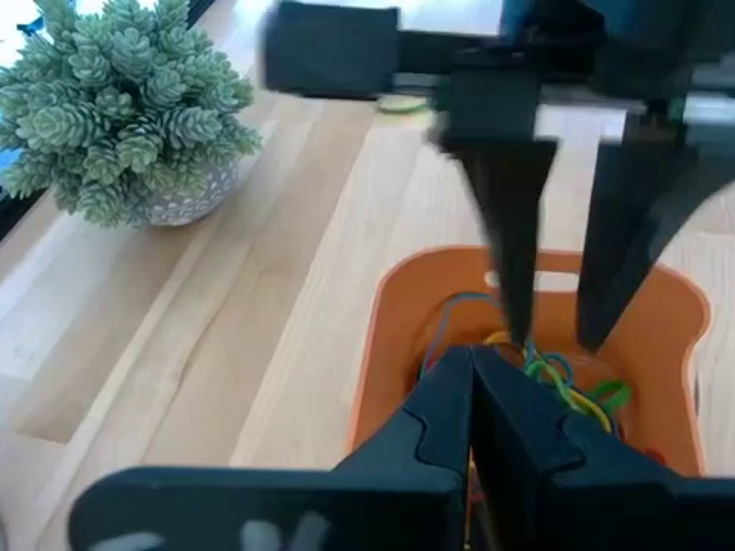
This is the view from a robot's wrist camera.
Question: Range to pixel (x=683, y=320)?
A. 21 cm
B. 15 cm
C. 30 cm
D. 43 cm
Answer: A

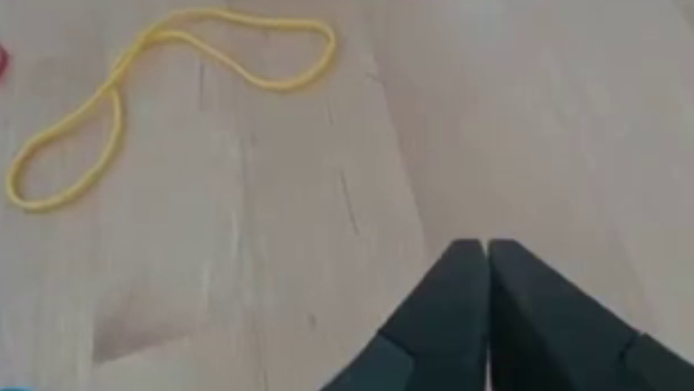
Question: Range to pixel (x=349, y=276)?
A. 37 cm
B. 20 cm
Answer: B

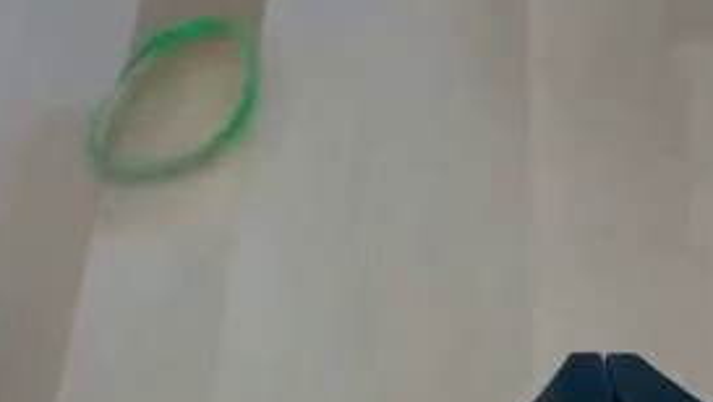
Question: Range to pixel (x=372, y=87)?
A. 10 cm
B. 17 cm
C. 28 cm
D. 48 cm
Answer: C

